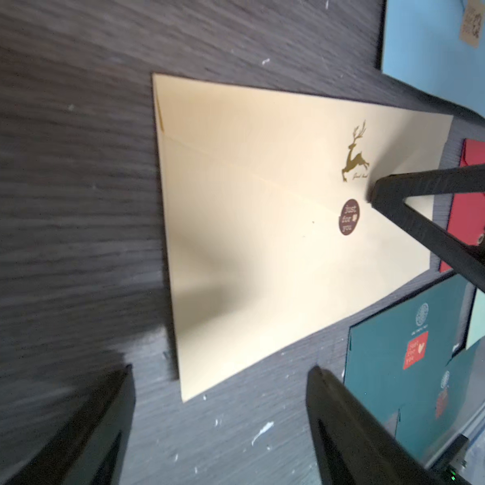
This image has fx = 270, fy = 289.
- What lateral offset do the fingertips have to make up to be aligned with the round sticker @ <348, 216>?
- Right 0.073 metres.
- Would the gripper still be short of the round sticker @ <348, 216> after advancing 0.032 metres in the direction it points? Write 1 for yes and 0 for no.
- 1
- Per the end effector's camera, does it need to go up or down to point at the round sticker @ <348, 216>?
- Up.
